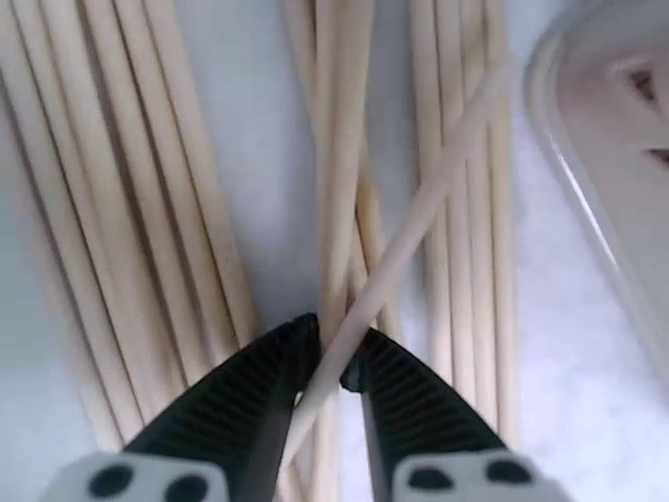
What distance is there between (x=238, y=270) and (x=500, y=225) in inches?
2.98

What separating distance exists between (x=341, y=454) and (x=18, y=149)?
0.401ft

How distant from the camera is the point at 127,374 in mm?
130

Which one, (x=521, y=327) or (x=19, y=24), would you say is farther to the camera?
(x=521, y=327)

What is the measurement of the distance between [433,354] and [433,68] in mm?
83

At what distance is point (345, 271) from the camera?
129 millimetres

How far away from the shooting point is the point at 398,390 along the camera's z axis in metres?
0.10

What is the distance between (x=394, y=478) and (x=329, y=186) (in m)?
0.07

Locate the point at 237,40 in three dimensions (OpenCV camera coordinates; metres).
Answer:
(-0.022, -0.049, 0.116)

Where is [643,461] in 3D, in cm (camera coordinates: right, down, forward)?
(11.3, 7.8, 16.9)

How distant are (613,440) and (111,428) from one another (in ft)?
0.53

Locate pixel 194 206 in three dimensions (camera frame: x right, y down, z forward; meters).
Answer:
(-0.034, -0.009, 0.121)

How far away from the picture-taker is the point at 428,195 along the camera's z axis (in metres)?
0.13

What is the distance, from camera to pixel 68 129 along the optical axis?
0.11 metres

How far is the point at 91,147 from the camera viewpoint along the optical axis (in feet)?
0.37

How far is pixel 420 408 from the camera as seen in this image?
3.71 inches

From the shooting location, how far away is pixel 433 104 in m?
0.13

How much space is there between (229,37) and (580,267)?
0.397 ft

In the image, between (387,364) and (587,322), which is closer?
(387,364)

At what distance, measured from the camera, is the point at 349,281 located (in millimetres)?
131
